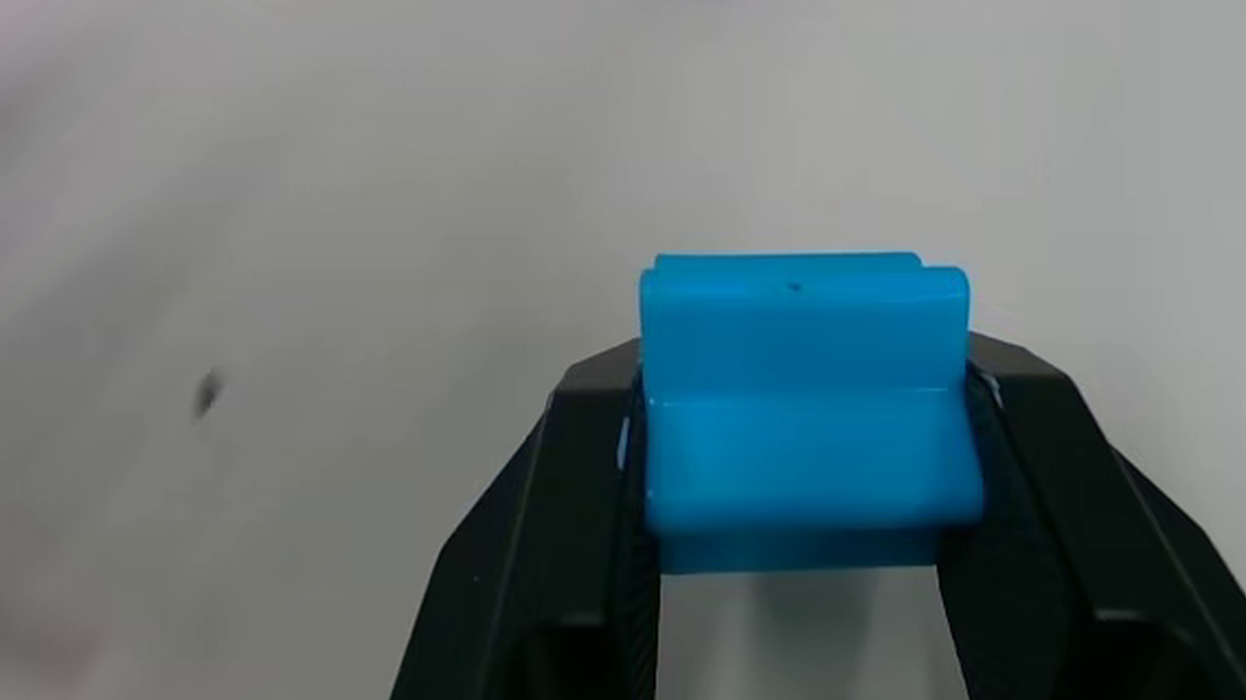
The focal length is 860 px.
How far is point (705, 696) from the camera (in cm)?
9.4
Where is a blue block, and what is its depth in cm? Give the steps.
Position in the image: (810, 411)
Edge pixels: (648, 414), (966, 405)
Size in pixels = √((966 - 648)² + (414 - 405)²) = 318 px
Physical size ≈ 2.9 cm
Distance = focal length × physical size / size in pixels = 860 × 2.9 / 318 = 7.8 cm
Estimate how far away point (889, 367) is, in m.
0.08
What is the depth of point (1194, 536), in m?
0.06
